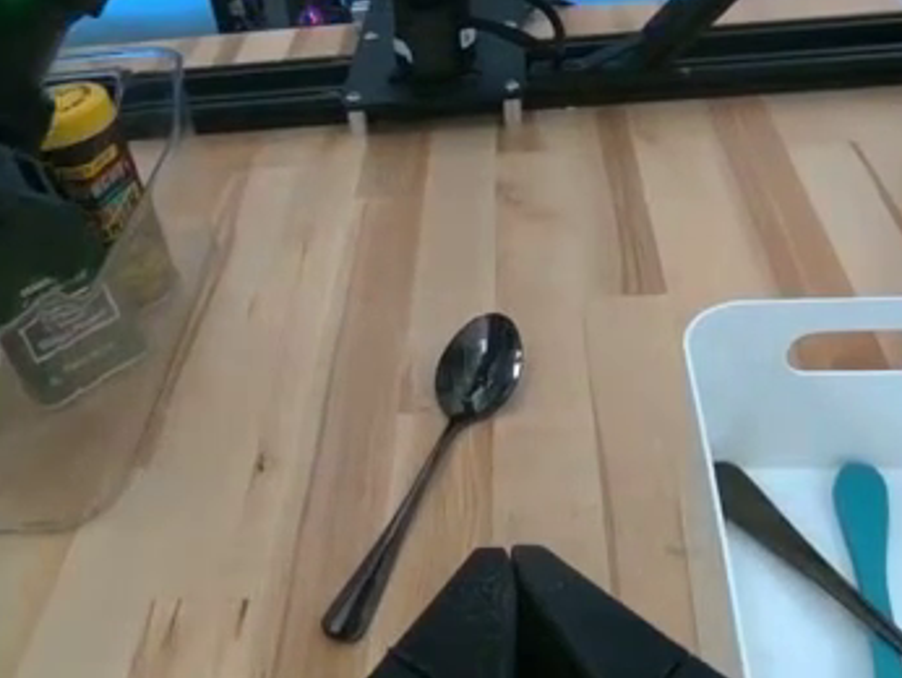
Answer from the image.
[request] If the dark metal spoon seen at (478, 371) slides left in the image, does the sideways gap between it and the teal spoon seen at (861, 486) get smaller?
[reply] no
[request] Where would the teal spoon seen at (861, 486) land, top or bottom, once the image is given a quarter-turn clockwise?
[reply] bottom
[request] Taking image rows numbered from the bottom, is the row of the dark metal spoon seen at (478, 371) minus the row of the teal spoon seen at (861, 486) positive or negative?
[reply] positive
